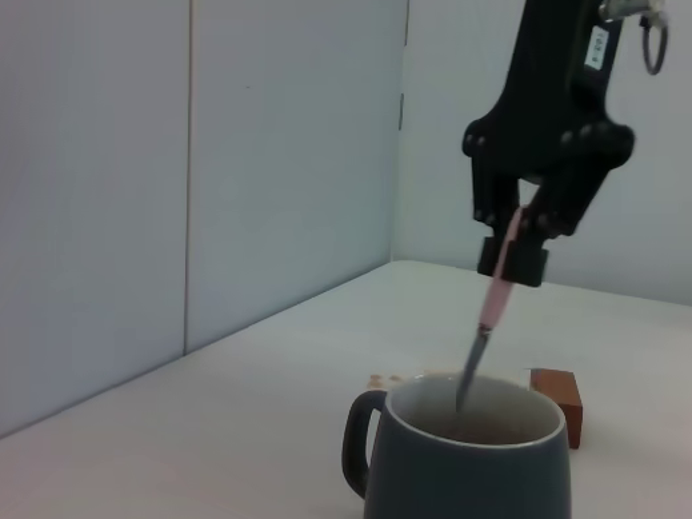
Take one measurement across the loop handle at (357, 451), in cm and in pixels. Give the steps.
Physical span ≈ 5.2 cm
Edges: (350, 486), (370, 389)
Apparent span = √((370 - 350)² + (486 - 389)²) = 99 px
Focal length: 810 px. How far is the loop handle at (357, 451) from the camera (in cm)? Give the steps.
Depth = focal length · physical span / apparent span = 810 · 5.2 / 99 = 42.5 cm
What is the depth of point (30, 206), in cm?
49.6
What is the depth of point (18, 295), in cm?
49.8
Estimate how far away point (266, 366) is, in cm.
63.1
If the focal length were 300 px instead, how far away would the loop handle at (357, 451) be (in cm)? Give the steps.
Depth = focal length · physical span / apparent span = 300 · 5.2 / 99 = 15.8 cm
